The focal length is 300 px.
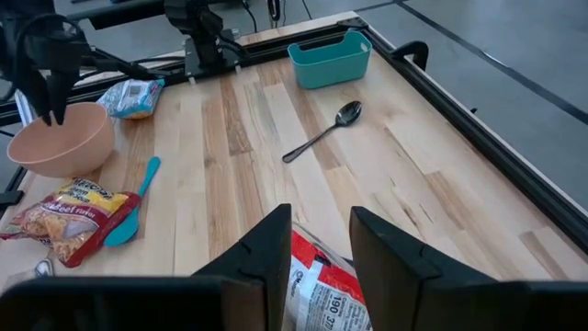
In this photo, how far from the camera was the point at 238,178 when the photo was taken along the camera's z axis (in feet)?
1.496

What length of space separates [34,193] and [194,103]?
12.29 inches

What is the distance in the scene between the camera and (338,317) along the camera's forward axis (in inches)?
7.98

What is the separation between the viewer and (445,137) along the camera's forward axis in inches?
18.10

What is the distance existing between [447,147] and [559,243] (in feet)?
0.576

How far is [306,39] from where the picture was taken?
28.86 inches

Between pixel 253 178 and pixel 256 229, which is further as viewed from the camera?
pixel 253 178

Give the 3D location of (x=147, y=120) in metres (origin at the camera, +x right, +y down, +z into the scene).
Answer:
(-0.294, -0.092, 0.595)

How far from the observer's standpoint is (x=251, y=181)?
1.476 feet

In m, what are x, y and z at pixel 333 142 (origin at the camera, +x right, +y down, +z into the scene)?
(0.065, -0.039, 0.484)

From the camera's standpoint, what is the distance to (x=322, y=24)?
791mm

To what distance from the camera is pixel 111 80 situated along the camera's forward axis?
0.689 meters

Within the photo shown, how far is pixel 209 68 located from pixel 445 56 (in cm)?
214.1

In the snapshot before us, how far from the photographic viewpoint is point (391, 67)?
2.018 ft

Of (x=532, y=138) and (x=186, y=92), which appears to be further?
(x=532, y=138)

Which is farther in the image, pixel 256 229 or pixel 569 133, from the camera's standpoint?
pixel 569 133

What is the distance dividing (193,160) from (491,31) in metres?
2.840

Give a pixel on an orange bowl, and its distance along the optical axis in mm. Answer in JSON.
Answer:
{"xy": [59, 138], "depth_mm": 519}
